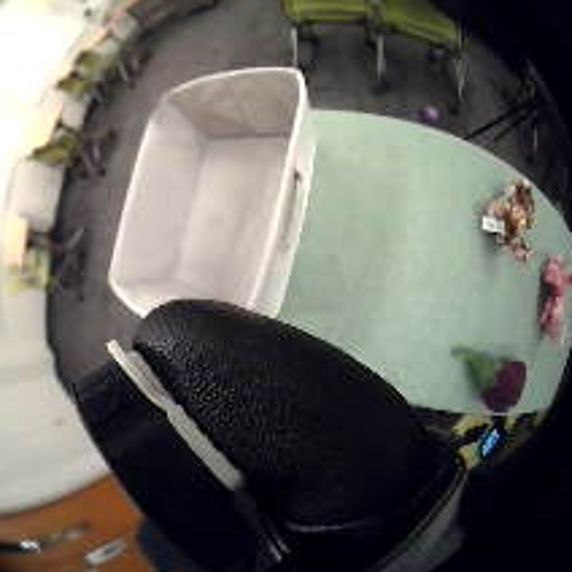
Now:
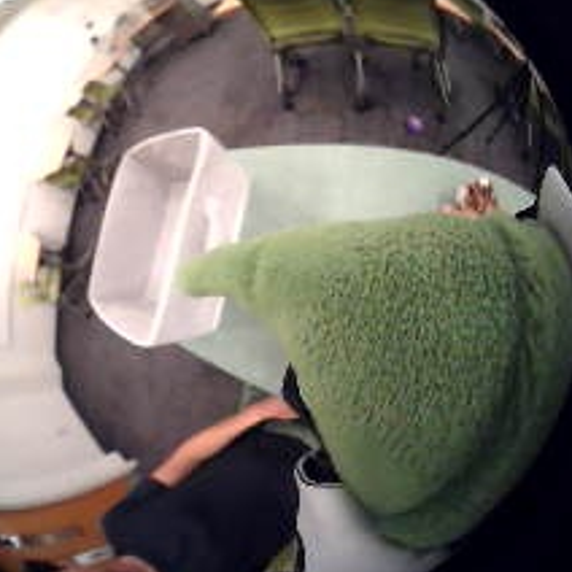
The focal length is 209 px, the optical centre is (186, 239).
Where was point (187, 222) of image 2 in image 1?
[286, 178]
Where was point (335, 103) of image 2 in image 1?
[352, 83]
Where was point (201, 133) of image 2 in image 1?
[294, 73]
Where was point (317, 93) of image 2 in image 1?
[331, 71]
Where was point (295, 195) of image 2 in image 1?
[367, 163]
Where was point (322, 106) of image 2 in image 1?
[338, 84]
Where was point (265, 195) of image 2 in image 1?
[334, 160]
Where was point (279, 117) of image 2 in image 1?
hidden
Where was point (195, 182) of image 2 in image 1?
[297, 126]
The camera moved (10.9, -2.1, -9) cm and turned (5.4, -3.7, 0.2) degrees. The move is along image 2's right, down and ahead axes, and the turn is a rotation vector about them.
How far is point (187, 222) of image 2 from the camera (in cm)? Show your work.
In image 1: (286, 178)
Lens distortion: too large to triangulate
Estimated depth ≈ 27.9 cm
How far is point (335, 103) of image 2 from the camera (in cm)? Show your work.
In image 1: (352, 83)
Lens distortion: too large to triangulate
Estimated depth ≈ 90.8 cm
